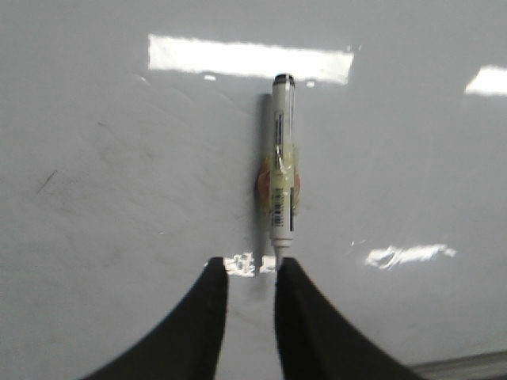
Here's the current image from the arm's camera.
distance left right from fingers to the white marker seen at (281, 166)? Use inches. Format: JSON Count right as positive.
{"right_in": 0.8}
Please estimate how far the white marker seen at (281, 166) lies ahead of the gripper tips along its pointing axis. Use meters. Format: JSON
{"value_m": 0.140}
